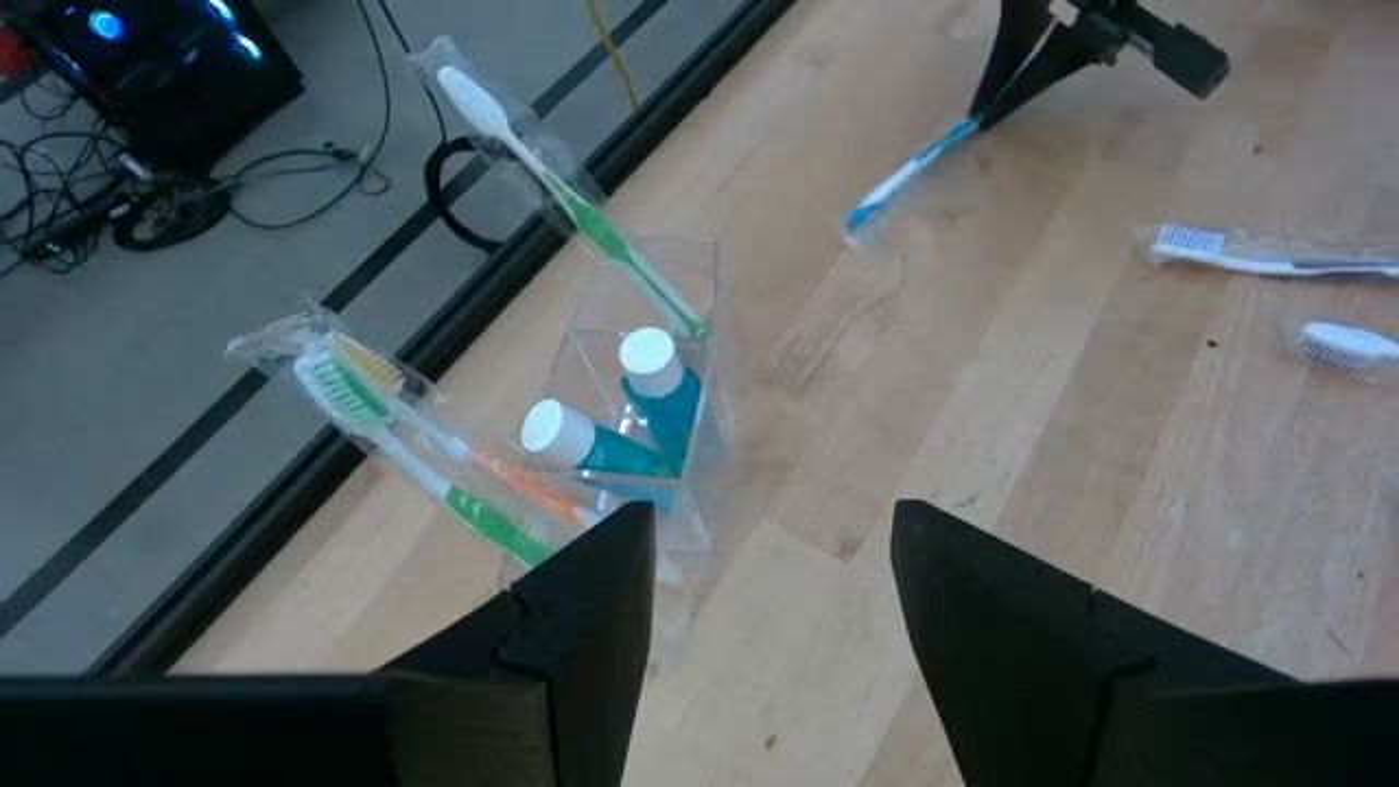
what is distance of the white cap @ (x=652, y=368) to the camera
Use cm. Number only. 27.8
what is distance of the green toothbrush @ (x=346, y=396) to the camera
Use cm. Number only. 19.2
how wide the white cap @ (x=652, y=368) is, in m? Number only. 0.021
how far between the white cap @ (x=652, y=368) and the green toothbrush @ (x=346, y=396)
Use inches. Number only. 4.6
